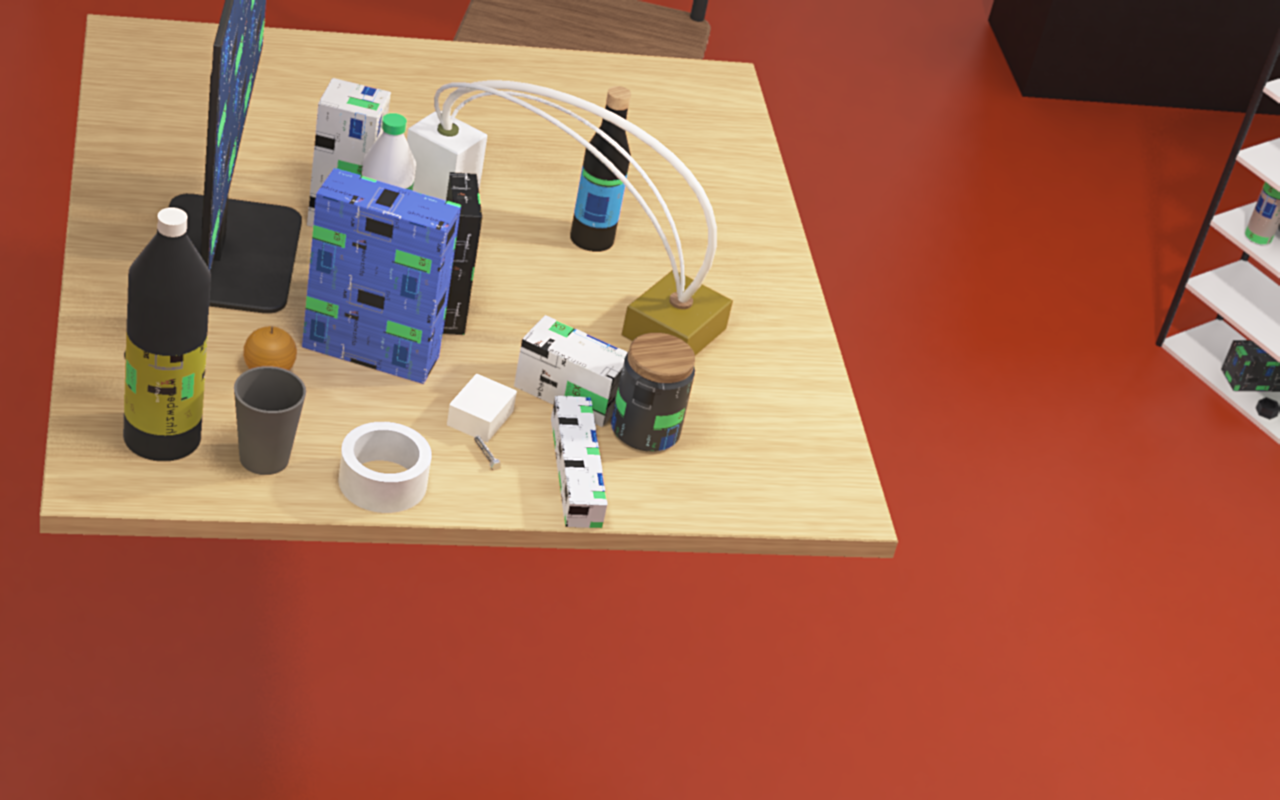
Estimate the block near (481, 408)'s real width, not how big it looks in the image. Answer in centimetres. 6 cm.
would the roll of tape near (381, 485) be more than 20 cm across Nope.
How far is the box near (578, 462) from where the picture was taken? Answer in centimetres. 268 cm.
